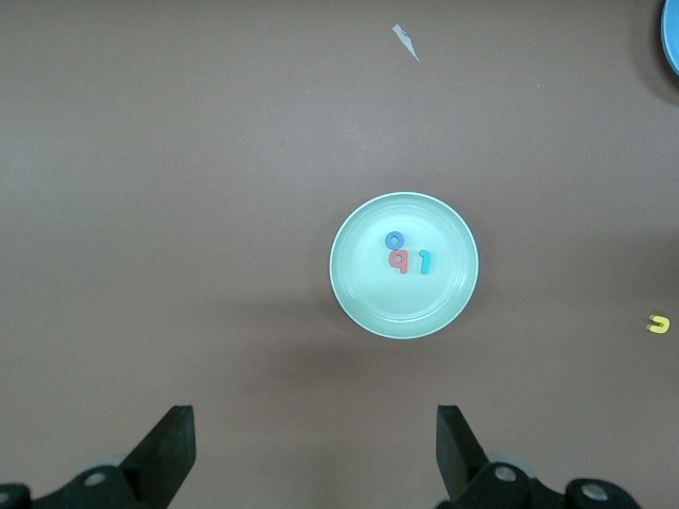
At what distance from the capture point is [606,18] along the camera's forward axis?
523 mm

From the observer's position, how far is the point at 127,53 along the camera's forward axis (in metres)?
0.54

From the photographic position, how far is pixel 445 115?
0.54 metres

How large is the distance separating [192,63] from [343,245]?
31.5cm

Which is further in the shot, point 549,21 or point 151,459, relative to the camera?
point 549,21

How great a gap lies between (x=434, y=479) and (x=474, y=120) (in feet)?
1.70

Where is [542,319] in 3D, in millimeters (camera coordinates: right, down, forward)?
(280, 85, 573)

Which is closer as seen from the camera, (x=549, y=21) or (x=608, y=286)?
(x=549, y=21)

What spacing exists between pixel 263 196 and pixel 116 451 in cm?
44.5

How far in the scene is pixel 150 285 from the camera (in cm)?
58.2

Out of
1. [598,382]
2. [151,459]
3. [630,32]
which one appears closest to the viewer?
[151,459]

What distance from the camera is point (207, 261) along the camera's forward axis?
57.5 cm

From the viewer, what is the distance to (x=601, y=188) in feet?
1.80

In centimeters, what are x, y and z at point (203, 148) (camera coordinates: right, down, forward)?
(-19.0, -15.0, 55.7)

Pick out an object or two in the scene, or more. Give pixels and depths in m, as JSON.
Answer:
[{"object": "white scrap", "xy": [406, 41], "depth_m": 0.533}, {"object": "green plate", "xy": [445, 302], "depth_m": 0.559}]

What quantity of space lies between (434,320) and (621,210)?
0.965 feet

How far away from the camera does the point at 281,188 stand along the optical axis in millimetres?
561

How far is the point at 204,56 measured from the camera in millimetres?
542
